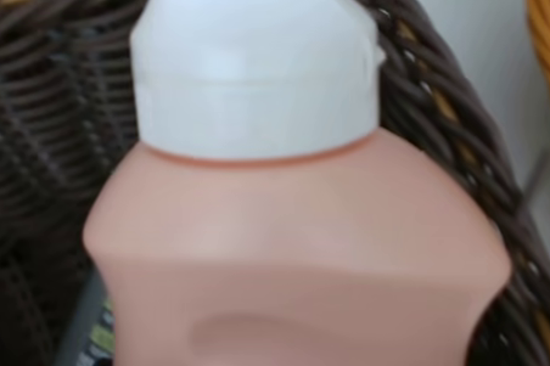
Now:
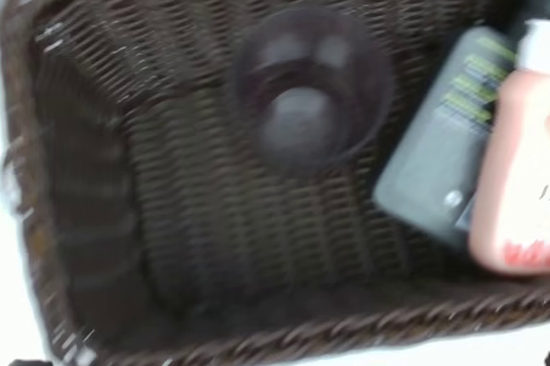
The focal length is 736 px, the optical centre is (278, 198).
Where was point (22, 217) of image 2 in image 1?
out of view
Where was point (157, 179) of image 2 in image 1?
out of view
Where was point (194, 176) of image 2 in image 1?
out of view
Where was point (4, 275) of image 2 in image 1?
out of view
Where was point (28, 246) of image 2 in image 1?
out of view
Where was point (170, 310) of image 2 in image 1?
out of view
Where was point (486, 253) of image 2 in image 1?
out of view
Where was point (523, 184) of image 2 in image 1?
out of view
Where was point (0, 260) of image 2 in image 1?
out of view
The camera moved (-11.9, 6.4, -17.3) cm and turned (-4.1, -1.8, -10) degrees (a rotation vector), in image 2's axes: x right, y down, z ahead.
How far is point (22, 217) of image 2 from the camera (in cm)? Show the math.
In image 1: out of view, so can't triangulate
Depth ≈ 31.1 cm
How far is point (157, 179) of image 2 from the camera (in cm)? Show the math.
In image 1: out of view, so can't triangulate
Depth ≈ 40.9 cm
